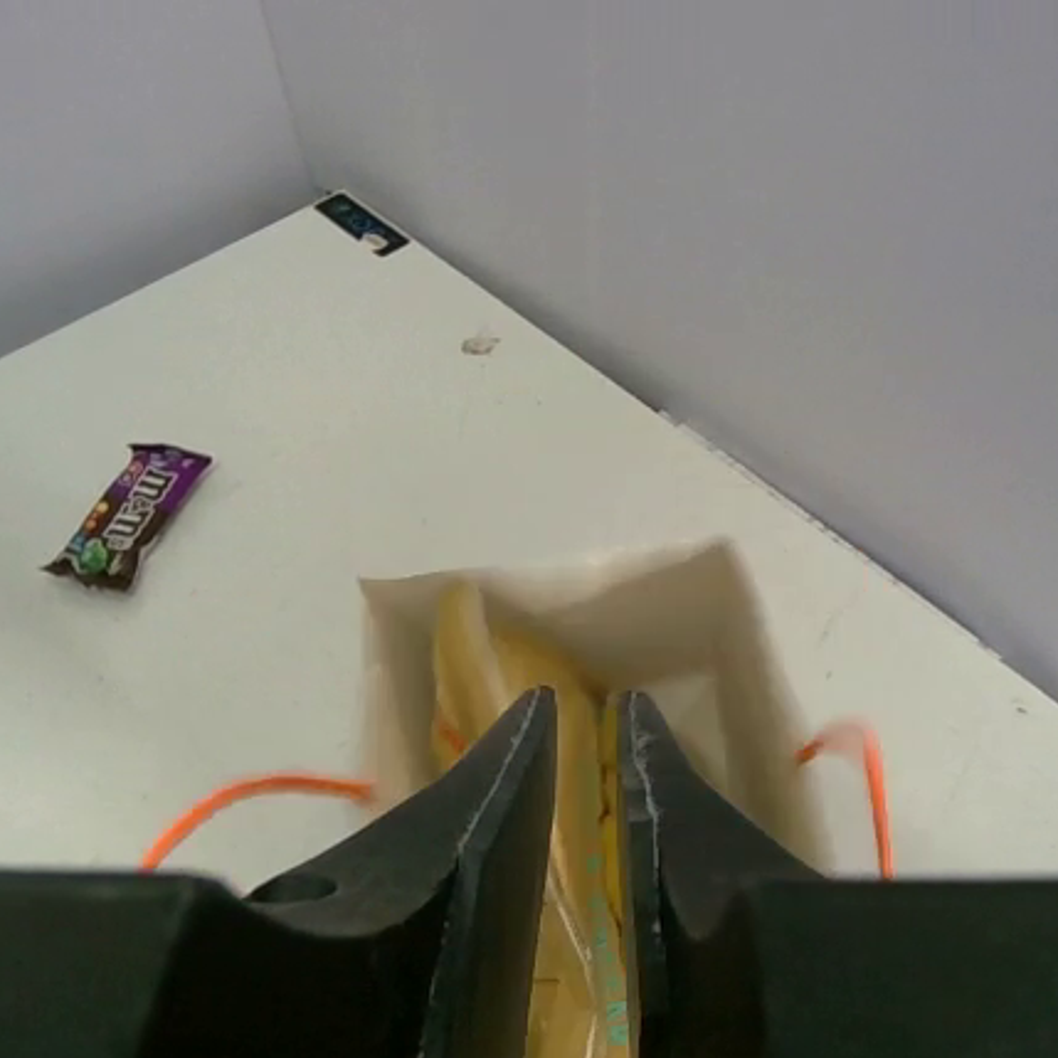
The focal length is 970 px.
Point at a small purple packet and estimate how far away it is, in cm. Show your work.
Location: (102, 556)
Opposite edges: (83, 582), (178, 450)
Size in the image = √((178 - 83)² + (582 - 450)²) = 163 px
Actual size ≈ 11.9 cm
Distance from the camera = focal length · actual size / size in the image = 970 · 11.9 / 163 = 70.8 cm
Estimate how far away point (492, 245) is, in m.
0.808
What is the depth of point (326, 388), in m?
0.779
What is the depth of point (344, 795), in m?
0.581
